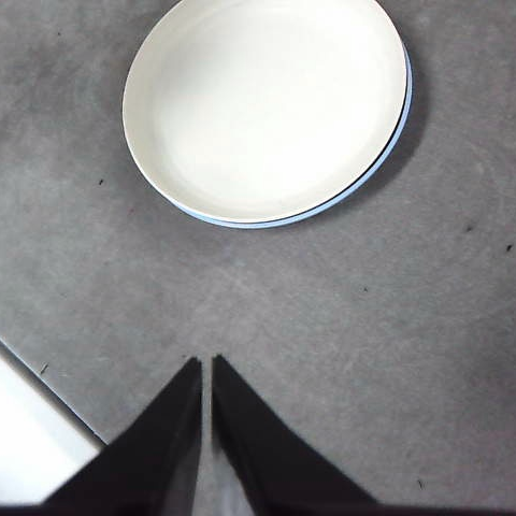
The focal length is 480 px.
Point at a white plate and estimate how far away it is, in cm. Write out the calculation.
Location: (263, 104)
Edges: (123, 112), (401, 112)
Apparent size = 401 - 123 = 278 px
Actual size: about 20.7 cm
Depth = focal length * actual size / apparent size = 480 * 20.7 / 278 = 35.7 cm
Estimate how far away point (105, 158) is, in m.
0.41
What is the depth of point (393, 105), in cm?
32.1
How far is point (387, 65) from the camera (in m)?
0.33
